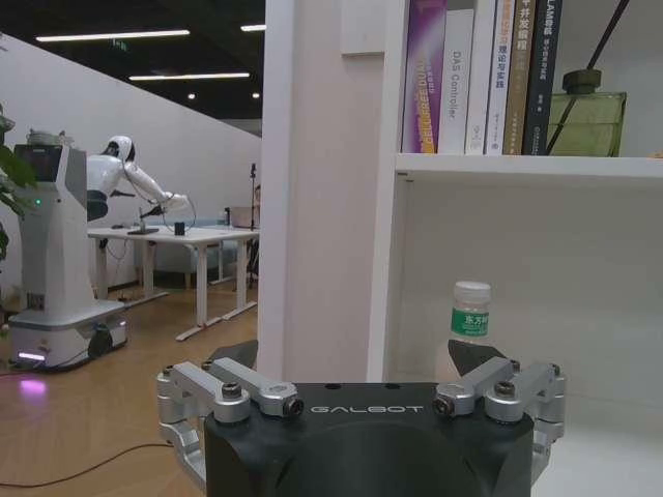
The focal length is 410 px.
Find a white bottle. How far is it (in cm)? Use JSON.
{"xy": [470, 294], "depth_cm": 45.6}
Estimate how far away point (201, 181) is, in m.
5.552
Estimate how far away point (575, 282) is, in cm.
63.0
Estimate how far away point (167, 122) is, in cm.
491.6
